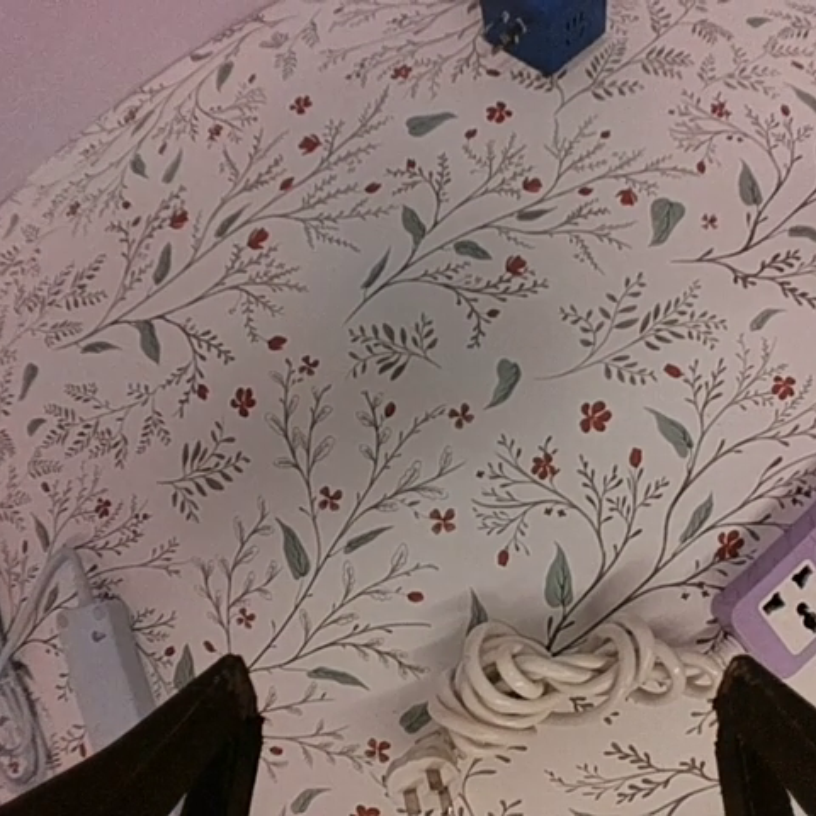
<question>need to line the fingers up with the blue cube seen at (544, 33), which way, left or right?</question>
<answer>Right</answer>
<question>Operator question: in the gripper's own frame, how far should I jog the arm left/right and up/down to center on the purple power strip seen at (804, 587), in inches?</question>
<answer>Right by 6 inches, then down by 4 inches</answer>
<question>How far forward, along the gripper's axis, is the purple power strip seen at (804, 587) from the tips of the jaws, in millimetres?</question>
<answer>112 millimetres</answer>
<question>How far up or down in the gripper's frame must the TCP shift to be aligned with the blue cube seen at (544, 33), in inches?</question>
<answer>Up by 6 inches</answer>
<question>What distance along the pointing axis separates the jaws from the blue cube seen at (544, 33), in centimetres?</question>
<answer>30 centimetres</answer>
